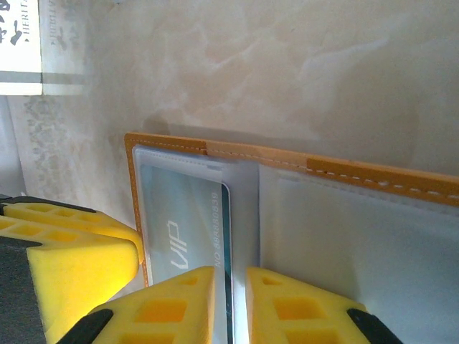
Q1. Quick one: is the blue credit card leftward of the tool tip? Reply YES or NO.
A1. YES

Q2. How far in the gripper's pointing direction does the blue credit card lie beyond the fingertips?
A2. The forward offset of the blue credit card from the gripper's fingertips along the approach axis is 18 mm.

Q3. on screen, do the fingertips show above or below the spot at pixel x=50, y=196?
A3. The fingertips appear below the spot at pixel x=50, y=196 in the camera image.

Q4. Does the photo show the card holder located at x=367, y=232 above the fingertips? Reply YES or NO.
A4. YES.

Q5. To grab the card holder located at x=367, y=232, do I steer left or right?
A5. In the photo, the card holder located at x=367, y=232 is found to the right of the gripper.

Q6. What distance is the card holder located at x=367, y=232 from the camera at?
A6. The scene depth at the card holder located at x=367, y=232 is 67 mm.

